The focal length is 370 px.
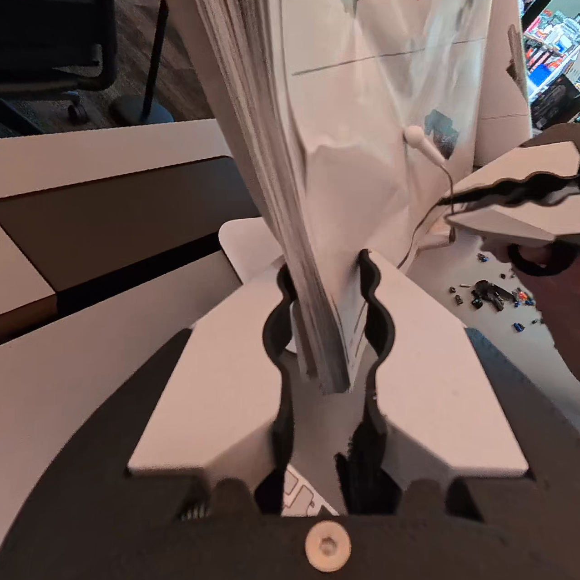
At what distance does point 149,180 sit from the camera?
15.70 inches

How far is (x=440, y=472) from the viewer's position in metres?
0.060

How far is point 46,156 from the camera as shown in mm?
362

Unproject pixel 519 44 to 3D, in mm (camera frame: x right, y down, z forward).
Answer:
(173, -183, 256)

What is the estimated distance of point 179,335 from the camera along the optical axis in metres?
0.095

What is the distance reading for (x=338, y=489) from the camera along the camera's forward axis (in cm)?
29.6

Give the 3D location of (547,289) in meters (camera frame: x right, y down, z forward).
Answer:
(0.245, 0.000, 0.319)

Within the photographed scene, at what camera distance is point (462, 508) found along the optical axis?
0.189 feet

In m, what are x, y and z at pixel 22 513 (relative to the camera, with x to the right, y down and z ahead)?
(-0.040, 0.035, 0.062)

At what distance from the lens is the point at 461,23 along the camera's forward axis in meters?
0.186

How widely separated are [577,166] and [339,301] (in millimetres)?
202

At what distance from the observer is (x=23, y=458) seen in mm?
234

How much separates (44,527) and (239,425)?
0.031 m

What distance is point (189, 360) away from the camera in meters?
0.087
